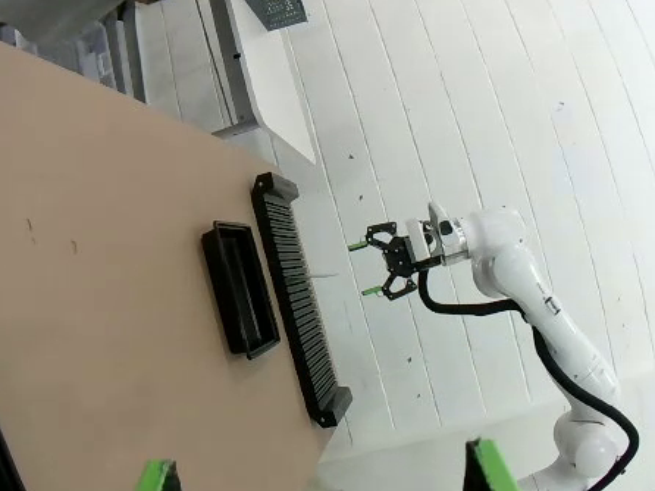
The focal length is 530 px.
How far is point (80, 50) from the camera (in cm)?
189.3
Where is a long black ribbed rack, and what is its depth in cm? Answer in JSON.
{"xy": [273, 193], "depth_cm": 96.1}
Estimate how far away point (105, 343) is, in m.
0.435
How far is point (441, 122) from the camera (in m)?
2.057
